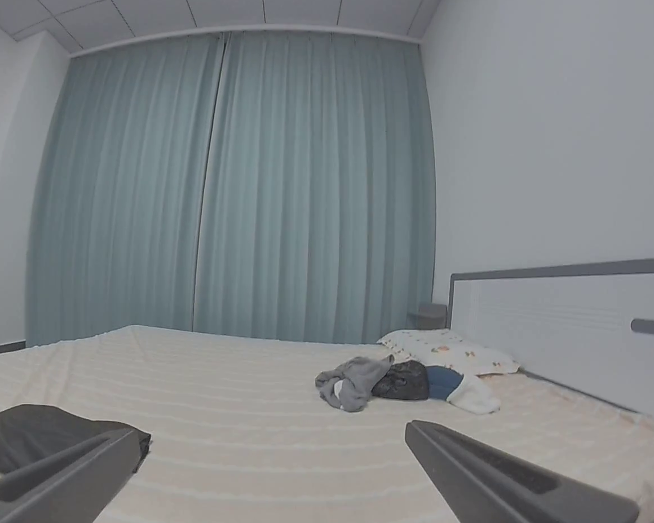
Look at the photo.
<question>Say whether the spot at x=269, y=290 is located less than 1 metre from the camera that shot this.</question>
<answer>nope</answer>
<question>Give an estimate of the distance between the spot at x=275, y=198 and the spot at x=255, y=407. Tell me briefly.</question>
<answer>Straight line: 1.59 metres.</answer>
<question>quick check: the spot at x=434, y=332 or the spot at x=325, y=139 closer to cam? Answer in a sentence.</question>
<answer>The spot at x=434, y=332 is nearer the lens.</answer>
